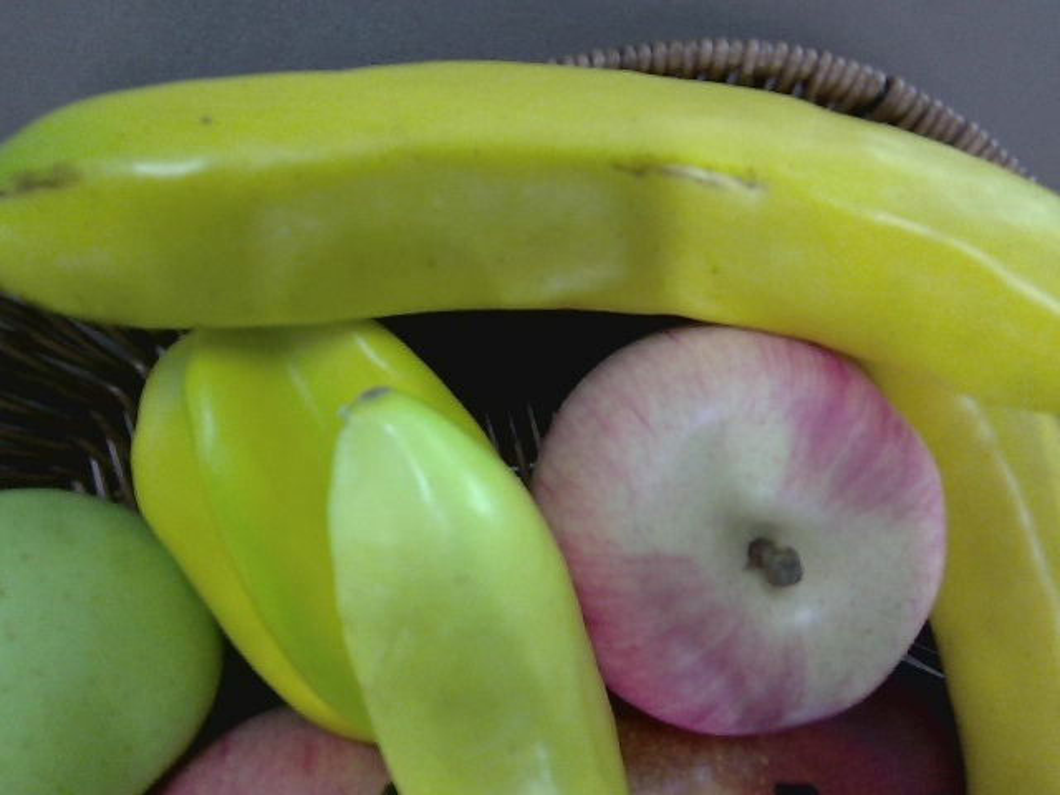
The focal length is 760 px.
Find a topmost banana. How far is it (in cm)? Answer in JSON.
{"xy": [307, 197], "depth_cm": 11.2}
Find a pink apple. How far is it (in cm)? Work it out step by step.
Pixel: (737, 496)
Opposite edges: (677, 328), (824, 715)
Size in the image = √((824 − 677)² + (715 − 328)²) = 414 px
Actual size ≈ 7.7 cm
Distance from the camera = focal length × actual size / size in the image = 760 × 7.7 / 414 = 14.1 cm
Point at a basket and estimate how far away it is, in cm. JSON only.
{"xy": [75, 373], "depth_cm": 17.2}
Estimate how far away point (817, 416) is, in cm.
13.3
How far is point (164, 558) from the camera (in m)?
0.154
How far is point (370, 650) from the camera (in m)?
0.114
